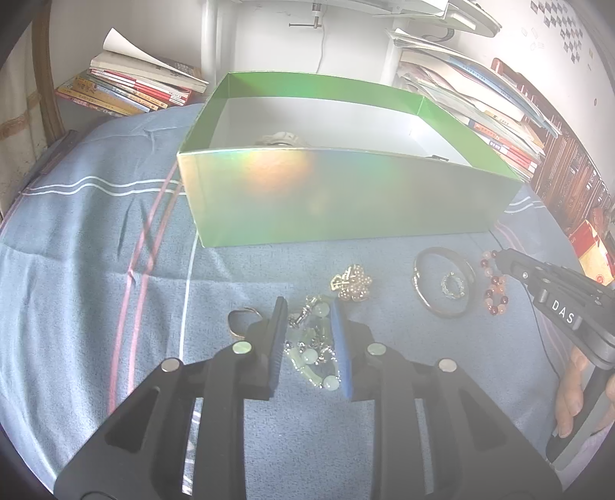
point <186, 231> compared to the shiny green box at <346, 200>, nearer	shiny green box at <346, 200>
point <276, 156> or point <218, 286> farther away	point <218, 286>
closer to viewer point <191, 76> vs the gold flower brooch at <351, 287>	gold flower brooch at <351, 287>
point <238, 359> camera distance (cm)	6.8
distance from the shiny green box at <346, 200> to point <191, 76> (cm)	36.5
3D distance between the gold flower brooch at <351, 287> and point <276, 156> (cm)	8.1
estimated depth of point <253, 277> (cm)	14.1
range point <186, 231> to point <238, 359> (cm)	11.9
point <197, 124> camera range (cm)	11.8
